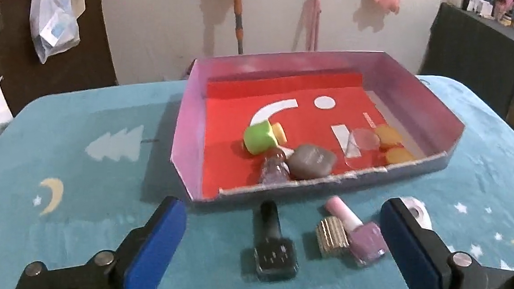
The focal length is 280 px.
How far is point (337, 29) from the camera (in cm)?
136.6
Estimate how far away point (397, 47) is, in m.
1.48
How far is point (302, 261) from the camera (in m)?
0.22
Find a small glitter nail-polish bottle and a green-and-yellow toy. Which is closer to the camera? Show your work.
Small glitter nail-polish bottle: pixel (367, 246), depth ≈ 21.5 cm
Green-and-yellow toy: pixel (262, 136), depth ≈ 31.1 cm
Comparison: 21.5 < 31.1
Closer: small glitter nail-polish bottle
